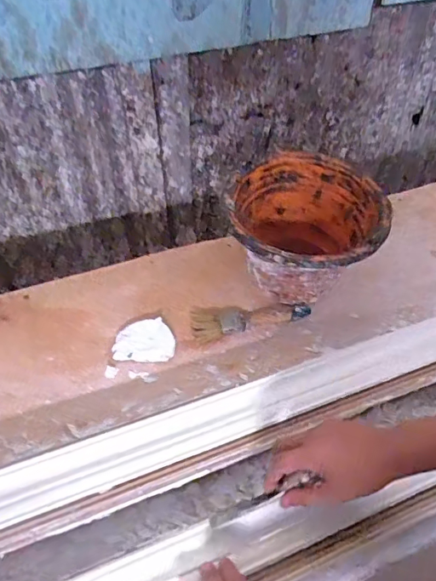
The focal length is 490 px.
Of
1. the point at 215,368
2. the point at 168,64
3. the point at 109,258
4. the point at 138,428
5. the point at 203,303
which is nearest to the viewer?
the point at 138,428

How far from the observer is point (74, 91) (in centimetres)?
112.3

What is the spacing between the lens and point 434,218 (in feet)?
3.271

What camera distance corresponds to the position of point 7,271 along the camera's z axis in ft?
4.675

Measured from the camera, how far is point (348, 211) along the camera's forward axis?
0.821 m

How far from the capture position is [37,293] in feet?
2.752

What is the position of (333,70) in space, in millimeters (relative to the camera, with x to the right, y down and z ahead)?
(301, -571, 1305)

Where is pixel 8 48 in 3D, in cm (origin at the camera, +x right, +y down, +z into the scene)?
(-38.3, -44.4, 96.2)

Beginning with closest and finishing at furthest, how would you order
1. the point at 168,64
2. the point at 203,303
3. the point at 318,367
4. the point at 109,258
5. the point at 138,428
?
the point at 138,428
the point at 318,367
the point at 203,303
the point at 168,64
the point at 109,258

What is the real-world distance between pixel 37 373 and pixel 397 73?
126.6cm

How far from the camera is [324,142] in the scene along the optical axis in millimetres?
1505

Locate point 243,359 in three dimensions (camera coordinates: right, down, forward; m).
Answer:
(0.039, 0.108, 0.763)

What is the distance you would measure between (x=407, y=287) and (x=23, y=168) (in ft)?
2.998

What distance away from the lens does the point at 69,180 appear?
1284mm

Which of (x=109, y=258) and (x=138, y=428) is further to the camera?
(x=109, y=258)

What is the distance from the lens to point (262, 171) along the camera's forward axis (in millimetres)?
849

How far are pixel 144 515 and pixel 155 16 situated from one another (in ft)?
2.973

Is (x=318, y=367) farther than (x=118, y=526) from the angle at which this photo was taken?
Yes

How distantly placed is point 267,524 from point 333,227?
522 millimetres

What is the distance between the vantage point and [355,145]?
1.517 metres

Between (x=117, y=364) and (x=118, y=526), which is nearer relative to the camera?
(x=118, y=526)

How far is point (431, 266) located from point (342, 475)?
537 mm

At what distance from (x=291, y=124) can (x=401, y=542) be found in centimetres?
113.6
